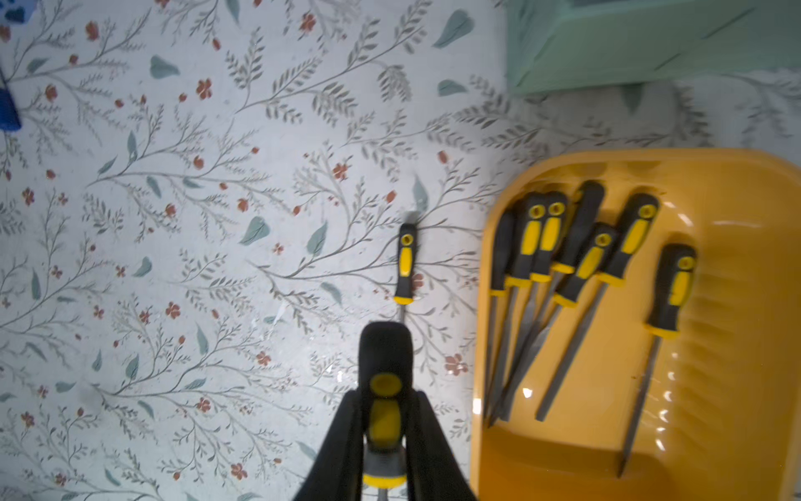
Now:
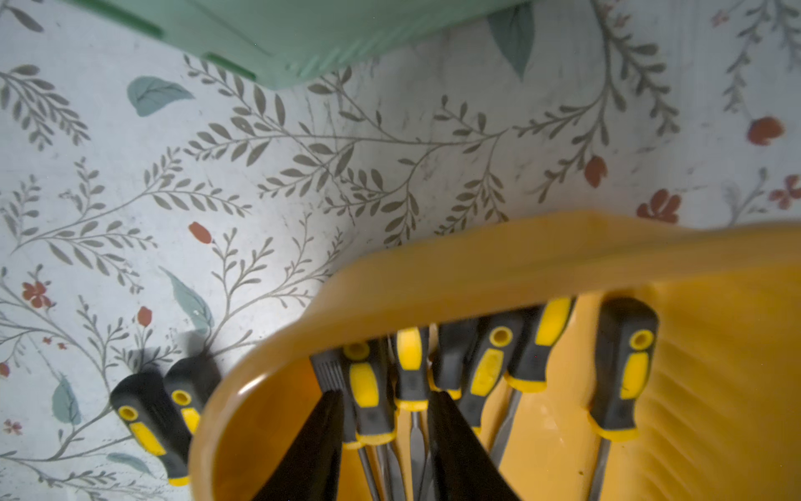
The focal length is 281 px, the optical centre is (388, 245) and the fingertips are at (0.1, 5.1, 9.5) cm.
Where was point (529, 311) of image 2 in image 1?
[620, 229]
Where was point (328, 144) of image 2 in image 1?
[525, 126]
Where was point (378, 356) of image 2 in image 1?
[543, 222]
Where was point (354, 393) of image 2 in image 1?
[522, 242]
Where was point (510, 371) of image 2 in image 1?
[602, 269]
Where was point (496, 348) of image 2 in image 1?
[598, 247]
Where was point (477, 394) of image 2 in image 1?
[580, 277]
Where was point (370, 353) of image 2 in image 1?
[542, 215]
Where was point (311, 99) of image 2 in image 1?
[524, 104]
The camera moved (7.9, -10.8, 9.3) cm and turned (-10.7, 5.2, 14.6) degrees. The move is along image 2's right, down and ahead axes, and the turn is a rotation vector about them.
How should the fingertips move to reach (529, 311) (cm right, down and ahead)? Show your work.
Match in image 1: (620, 229)
Lens distortion: small
With the camera's turn undone = (620, 229) rotated by (10.7, -5.2, -14.6) degrees = (572, 124)
Shift in y = 124 - 311 = -187 px
Pixels from centre = 124 - 245 = -121 px
Depth = (focal length × move down - pixels from centre × move ahead) / shift = (281 × (-10.8) - (-121) × 9.3) / (-187) = (-3034.8 - (-1125.3)) / (-187) = -1909.5 / (-187) = 10.2 cm
Right of the camera ≈ 5.1 cm
Down from the camera ≈ 2.2 cm
From the fingertips = (right, down, depth) - fingertips = (5.1, 2.2, 10.2) - (0.1, 5.1, 9.5) = (5.0, -2.9, 0.7) cm
Between the fingers? no
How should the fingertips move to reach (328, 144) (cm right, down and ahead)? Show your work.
Match in image 1: (525, 126)
Lens distortion: small
With the camera's turn undone = (525, 126) rotated by (10.7, -5.2, -14.6) degrees = (465, 33)
Shift in x = 465 - 328 = 137 px
Pixels from centre = 465 - 388 = 77 px
Depth = (focal length × move right - pixels from centre × move ahead) / shift = (281 × 7.9 - 77 × 9.3) / 137 = (2219.9 - 716.1) / 137 = 1503.8 / 137 = 11.0 cm
Right of the camera ≈ -2.3 cm
Down from the camera ≈ -3.7 cm
From the fingertips = (right, down, depth) - fingertips = (-2.3, -3.7, 11.0) - (0.1, 5.1, 9.5) = (-2.4, -8.8, 1.5) cm
Between the fingers? no
